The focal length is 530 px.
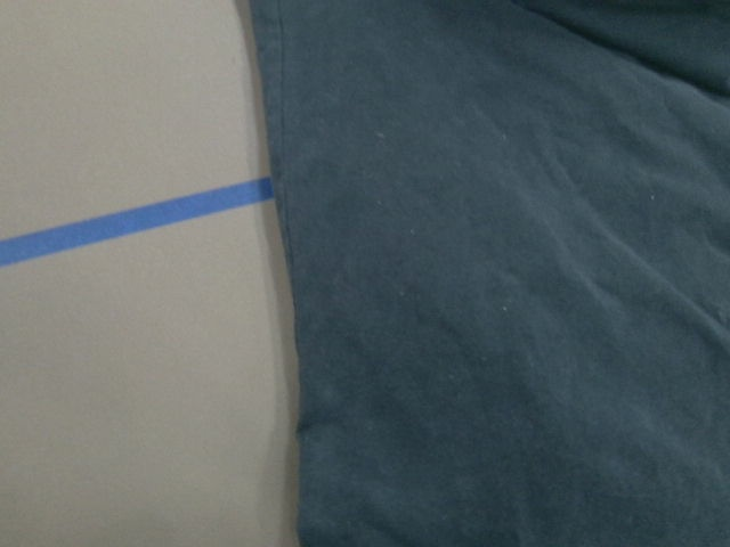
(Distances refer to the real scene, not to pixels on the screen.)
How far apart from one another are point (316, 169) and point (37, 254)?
107mm

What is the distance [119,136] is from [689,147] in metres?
0.249

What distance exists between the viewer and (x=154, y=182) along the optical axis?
20.6 cm

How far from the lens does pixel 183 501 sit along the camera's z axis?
17.0cm

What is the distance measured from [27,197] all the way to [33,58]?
64mm

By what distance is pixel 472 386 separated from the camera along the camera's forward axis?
18.7 centimetres

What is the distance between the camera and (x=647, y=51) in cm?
25.8

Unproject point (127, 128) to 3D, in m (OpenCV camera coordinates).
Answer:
(-0.095, -0.060, 0.212)

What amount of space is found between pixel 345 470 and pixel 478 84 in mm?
174

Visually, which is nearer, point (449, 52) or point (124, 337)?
point (124, 337)

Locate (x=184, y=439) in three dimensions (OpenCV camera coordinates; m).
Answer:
(-0.060, 0.054, 0.177)

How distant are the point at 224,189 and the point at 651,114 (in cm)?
19.7

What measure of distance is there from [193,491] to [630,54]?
0.886 feet

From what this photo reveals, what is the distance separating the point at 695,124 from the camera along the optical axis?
248 millimetres

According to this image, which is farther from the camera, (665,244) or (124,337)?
(665,244)

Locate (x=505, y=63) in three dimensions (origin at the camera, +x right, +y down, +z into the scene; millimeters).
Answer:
(65, -99, 246)

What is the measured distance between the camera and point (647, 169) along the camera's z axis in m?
0.236

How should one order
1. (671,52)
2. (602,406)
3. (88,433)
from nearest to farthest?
(88,433) → (602,406) → (671,52)

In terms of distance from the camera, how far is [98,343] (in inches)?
7.18

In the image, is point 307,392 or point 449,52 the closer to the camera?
point 307,392

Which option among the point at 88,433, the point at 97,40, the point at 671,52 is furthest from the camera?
the point at 671,52

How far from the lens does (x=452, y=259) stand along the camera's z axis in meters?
0.204

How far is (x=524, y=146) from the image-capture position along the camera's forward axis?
9.16 inches
